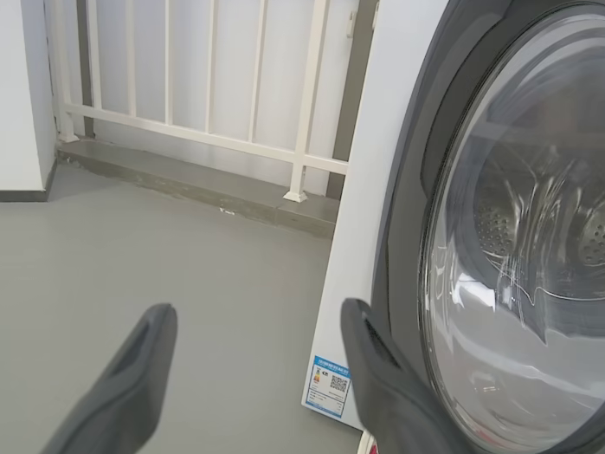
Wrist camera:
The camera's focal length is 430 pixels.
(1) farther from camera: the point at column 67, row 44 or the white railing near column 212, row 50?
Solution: The point at column 67, row 44.
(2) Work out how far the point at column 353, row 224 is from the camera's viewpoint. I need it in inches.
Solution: ~21.8 in.
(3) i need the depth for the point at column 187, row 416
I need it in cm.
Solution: ~66.9 cm.
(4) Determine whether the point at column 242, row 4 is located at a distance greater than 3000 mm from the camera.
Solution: No.
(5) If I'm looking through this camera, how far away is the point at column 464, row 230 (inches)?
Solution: ~19.5 in.
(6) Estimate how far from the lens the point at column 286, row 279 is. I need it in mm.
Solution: ~1107 mm.
